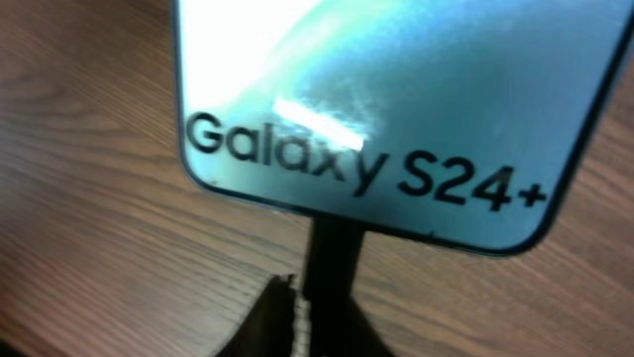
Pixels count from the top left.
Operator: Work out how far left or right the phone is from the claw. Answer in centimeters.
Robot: right 1.4
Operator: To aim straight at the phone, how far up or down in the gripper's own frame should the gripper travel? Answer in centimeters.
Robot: up 5.8
